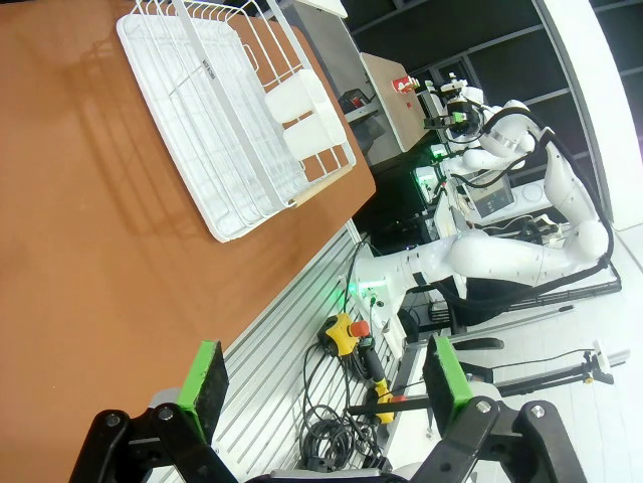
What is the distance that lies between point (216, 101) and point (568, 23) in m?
3.33

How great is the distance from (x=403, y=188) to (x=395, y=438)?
167.9 cm

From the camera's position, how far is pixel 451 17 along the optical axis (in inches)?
112.69

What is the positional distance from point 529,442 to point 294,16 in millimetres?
2963

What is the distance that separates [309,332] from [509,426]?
0.73 metres

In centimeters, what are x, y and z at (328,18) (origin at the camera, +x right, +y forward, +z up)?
(6.4, 296.2, 214.0)

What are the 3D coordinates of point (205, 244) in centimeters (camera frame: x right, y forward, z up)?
(-16.6, 50.5, 0.4)

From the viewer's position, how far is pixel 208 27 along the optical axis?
0.63 m

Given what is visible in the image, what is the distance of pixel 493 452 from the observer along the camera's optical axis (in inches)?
3.76

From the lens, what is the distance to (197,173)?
52.4 centimetres

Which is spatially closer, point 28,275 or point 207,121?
point 28,275

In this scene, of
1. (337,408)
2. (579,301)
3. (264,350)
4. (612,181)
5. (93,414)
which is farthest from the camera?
(612,181)

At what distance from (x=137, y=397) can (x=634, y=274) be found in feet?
10.91

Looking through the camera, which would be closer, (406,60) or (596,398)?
(596,398)

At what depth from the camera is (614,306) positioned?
2.07 metres

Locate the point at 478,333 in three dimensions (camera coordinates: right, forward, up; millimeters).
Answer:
(1195, 2540, -657)

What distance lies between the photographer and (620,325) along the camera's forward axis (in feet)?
6.19

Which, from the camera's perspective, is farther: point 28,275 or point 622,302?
point 622,302

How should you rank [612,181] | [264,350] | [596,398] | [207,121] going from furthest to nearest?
1. [612,181]
2. [596,398]
3. [264,350]
4. [207,121]

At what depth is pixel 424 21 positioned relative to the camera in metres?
2.99

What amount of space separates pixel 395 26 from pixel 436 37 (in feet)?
1.41

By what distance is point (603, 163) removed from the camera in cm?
260.0

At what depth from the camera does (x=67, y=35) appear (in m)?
0.36
